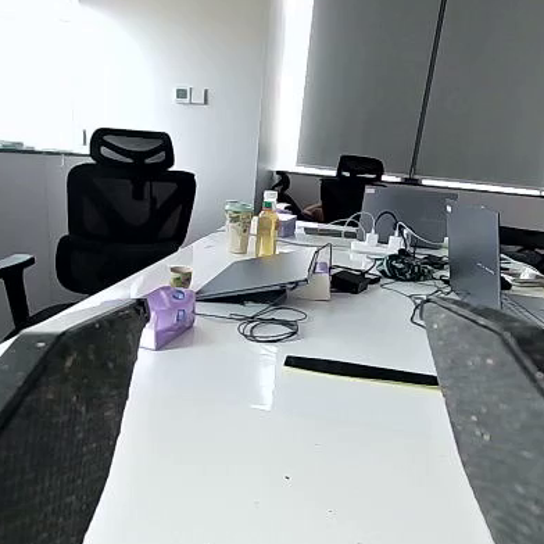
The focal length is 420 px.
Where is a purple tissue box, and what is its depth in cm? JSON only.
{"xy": [171, 306], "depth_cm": 63.4}
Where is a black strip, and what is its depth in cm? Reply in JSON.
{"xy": [337, 368], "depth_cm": 60.4}
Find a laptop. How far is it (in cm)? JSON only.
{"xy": [473, 225], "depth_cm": 84.2}
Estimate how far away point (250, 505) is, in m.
0.35
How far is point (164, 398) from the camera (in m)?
0.49
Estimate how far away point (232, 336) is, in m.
0.68
